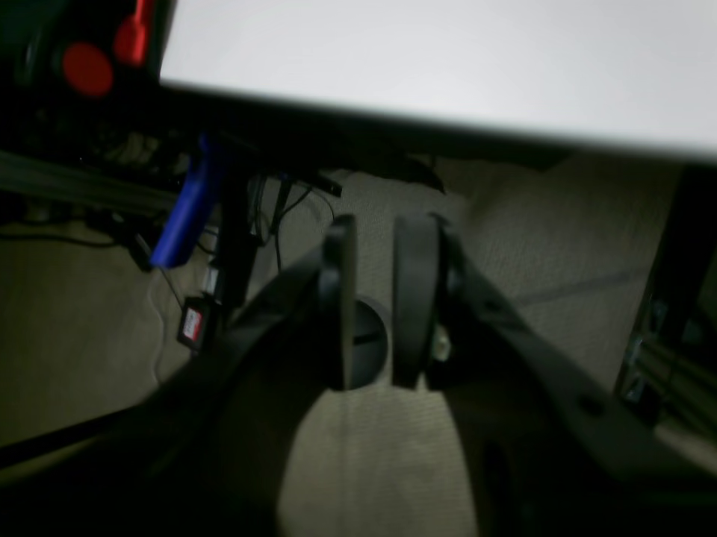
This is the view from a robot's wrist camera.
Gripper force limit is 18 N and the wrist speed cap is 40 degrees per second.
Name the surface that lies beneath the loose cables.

The floor

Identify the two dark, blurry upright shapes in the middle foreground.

Gripper fingers

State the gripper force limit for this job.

The gripper force limit is 18 N.

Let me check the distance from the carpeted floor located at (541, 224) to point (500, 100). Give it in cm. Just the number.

54.9

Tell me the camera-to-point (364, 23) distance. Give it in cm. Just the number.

17.7

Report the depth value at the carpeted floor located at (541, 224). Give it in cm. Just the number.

63.7

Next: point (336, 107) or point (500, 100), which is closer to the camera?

point (500, 100)

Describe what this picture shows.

A dim view past two dark, blurry gripper fingers shows a white surface above a beige floor with cables, a blue object and other dark equipment.

